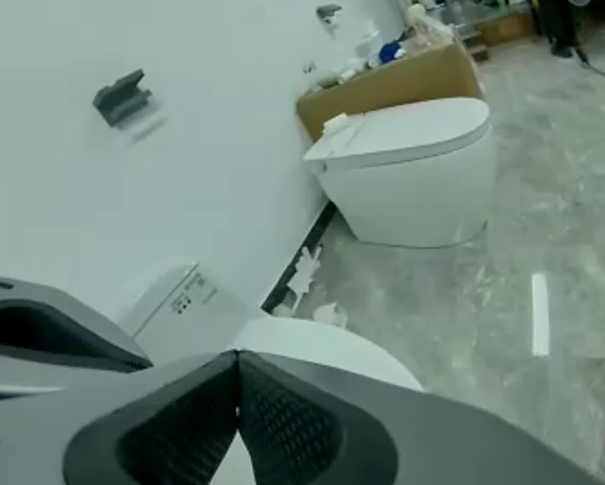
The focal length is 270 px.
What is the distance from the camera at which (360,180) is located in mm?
1026

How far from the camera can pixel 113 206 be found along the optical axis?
69.2 cm

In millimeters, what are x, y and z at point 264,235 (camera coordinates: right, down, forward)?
(-166, -31, 1194)

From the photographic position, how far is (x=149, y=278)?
22.01 inches

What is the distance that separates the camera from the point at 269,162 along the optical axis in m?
1.212

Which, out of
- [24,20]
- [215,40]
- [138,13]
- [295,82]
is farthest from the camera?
[295,82]

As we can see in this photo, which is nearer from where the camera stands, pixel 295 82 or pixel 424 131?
pixel 424 131

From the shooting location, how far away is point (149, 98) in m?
0.758

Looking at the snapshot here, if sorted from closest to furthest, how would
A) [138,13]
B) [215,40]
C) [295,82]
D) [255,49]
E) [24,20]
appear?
[24,20] < [138,13] < [215,40] < [255,49] < [295,82]

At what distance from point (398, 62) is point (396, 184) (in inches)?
21.00

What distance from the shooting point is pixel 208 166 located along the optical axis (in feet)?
3.134

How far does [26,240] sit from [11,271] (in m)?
0.095

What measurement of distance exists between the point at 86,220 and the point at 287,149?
0.968m

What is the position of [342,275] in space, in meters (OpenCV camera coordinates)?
(0.180, 0.146, 1.249)

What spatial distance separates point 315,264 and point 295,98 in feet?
2.872

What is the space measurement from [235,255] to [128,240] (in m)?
0.434

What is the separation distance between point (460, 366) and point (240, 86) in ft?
4.285

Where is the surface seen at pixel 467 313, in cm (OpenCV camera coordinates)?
(54.0, 23.0, 85.3)

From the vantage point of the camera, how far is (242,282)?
3.616ft

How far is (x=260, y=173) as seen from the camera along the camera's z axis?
1.169 metres

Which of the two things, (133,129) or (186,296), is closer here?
(186,296)

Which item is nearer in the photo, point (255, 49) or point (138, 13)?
point (138, 13)

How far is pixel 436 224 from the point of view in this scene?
3.346 ft
